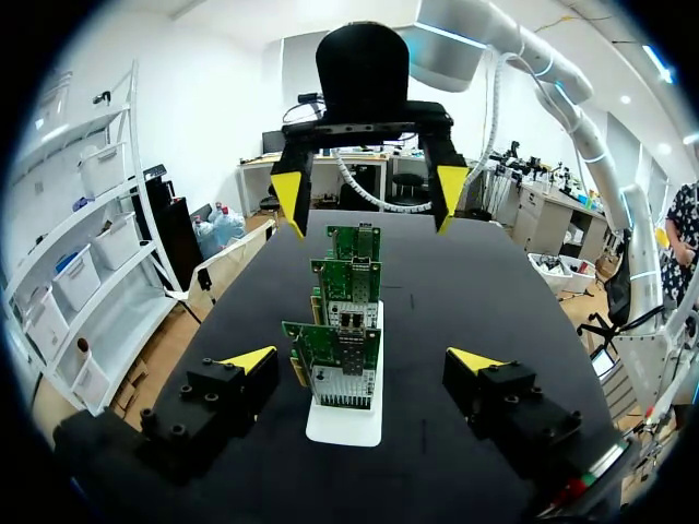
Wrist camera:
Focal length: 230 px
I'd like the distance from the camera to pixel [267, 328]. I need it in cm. 32.6 cm, roughly.
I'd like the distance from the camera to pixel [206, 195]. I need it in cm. 191.6 cm, roughly.
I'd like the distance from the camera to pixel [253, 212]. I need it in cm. 280.4 cm, roughly.
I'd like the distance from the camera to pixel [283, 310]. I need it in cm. 36.0 cm, roughly.
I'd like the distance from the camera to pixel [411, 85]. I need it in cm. 215.4 cm, roughly.
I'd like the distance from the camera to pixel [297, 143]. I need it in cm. 15.7 cm, roughly.
